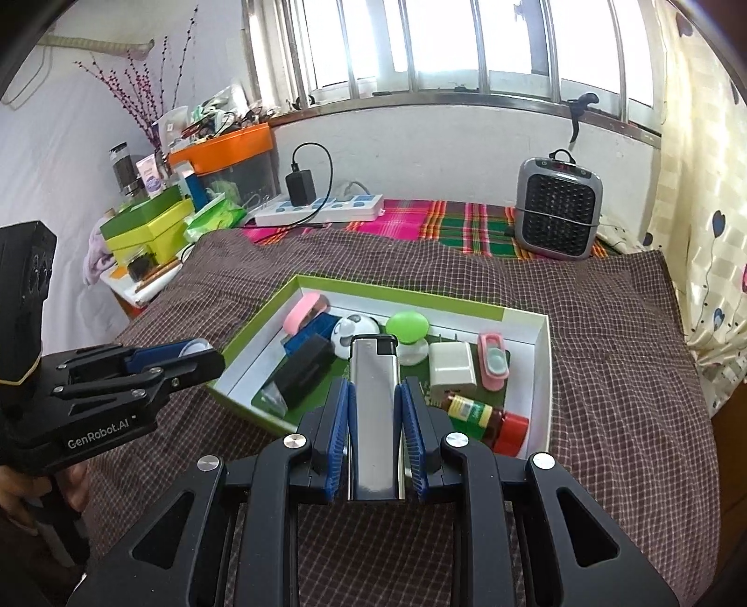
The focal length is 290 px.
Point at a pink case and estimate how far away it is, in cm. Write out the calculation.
Pixel: (312, 304)
Endpoints: (283, 327), (323, 295)
Size in the image = √((323 - 283)² + (327 - 295)²) = 51 px
Real size ≈ 4.8 cm
Depth = focal length · real size / size in the image = 290 · 4.8 / 51 = 27.3 cm
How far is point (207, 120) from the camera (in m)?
0.505
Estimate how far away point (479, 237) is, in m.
0.392
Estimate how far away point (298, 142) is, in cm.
60.9
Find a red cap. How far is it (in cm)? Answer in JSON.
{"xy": [514, 428], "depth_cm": 14.2}
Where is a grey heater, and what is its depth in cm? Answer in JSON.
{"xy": [559, 197], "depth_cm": 27.6}
